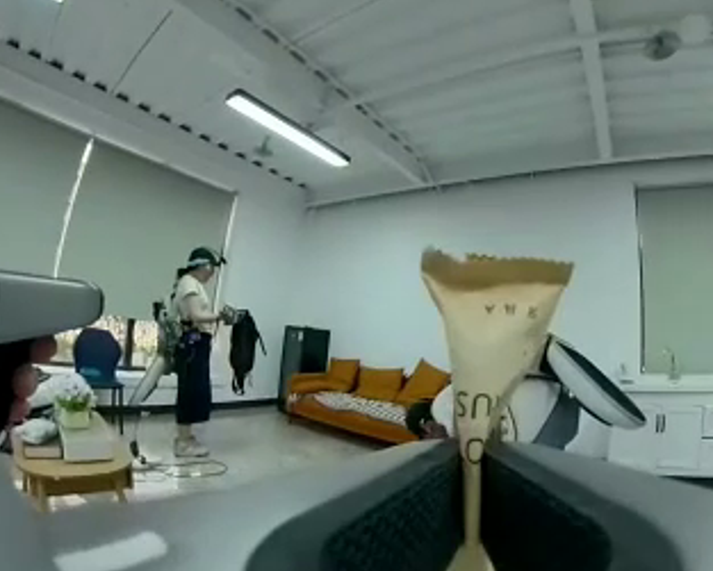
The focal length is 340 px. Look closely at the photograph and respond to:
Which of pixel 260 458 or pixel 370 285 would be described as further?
pixel 370 285

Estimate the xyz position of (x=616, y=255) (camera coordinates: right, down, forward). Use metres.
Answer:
(2.091, -0.238, 2.267)

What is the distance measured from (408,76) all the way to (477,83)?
48.8 centimetres

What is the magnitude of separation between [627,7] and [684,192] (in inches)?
69.43

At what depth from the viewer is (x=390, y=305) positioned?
375.0 centimetres

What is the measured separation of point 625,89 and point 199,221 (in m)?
4.309

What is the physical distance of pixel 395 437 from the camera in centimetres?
271.7

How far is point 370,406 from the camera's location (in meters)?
3.039

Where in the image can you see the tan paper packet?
(490, 340)

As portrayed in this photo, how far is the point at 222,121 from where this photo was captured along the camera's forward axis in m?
3.272

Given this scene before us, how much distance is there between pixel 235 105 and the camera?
230.6 centimetres

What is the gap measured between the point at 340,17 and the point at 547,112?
164.8 centimetres

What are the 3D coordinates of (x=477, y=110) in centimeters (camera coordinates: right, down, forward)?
(87.3, -138.7, 238.7)

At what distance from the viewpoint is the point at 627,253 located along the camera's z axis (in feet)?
7.230

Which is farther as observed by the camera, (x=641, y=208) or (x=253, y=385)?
(x=253, y=385)

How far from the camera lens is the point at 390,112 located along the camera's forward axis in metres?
2.673

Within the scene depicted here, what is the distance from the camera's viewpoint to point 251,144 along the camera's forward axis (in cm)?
369.5

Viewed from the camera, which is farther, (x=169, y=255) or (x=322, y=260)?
(x=322, y=260)
